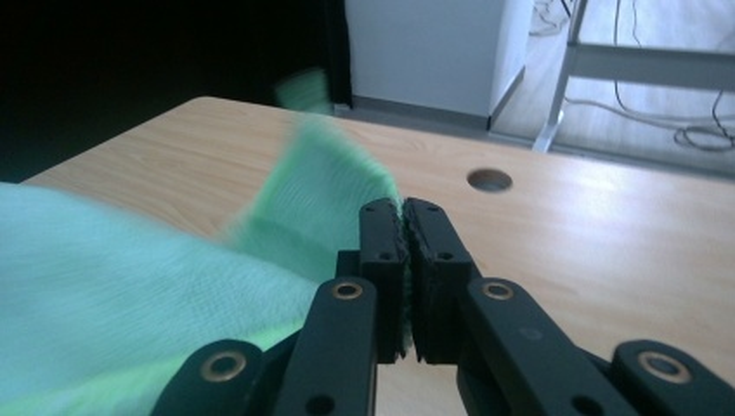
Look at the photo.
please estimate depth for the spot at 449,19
161 cm.

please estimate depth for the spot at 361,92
200 cm.

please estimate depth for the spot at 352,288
7 cm.

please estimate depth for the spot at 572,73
150 cm.

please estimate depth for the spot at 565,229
35 cm.

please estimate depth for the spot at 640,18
193 cm.

